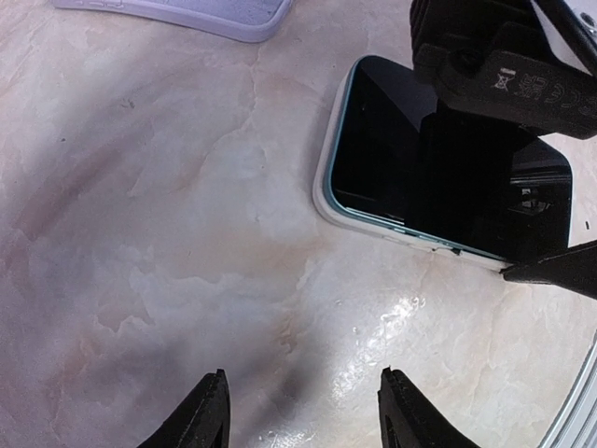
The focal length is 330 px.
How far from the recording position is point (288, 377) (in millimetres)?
122

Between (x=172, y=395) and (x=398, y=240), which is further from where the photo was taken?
(x=398, y=240)

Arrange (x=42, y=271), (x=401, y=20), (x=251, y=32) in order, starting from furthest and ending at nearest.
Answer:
(x=401, y=20) > (x=251, y=32) > (x=42, y=271)

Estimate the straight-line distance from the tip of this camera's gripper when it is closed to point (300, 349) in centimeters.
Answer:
3.1

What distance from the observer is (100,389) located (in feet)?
0.35

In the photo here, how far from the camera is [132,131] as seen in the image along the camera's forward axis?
0.13 metres

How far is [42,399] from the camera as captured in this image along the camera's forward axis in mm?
101

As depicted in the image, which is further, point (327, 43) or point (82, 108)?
point (327, 43)

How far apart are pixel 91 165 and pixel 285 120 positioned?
8.9cm

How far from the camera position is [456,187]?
0.13m

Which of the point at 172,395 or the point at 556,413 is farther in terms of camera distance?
the point at 556,413

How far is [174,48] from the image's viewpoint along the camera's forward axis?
138mm

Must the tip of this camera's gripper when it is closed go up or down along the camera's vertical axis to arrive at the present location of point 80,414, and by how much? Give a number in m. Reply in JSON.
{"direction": "down", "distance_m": 0.032}

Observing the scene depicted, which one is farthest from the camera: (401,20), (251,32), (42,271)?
(401,20)

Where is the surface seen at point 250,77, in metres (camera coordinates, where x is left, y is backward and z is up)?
(0.023, -0.142, 0.068)

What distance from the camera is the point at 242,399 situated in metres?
0.12

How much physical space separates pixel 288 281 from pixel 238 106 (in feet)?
0.26

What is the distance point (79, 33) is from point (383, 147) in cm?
17.2

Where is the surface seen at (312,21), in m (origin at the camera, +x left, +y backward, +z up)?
(-0.007, -0.154, 0.109)

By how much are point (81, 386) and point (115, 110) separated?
0.404 feet

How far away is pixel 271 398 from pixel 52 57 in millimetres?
202

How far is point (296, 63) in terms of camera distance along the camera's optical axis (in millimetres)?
147

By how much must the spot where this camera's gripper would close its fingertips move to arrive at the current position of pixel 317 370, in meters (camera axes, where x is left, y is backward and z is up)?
(-0.006, -0.030, -0.008)

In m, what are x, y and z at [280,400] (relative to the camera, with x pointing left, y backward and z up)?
(0.008, -0.120, -0.071)

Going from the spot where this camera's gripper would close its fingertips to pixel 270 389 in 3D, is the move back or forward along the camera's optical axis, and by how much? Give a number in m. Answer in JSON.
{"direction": "forward", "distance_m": 0.026}

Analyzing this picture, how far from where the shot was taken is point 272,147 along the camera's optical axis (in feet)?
0.45

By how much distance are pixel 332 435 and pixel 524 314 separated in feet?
0.39
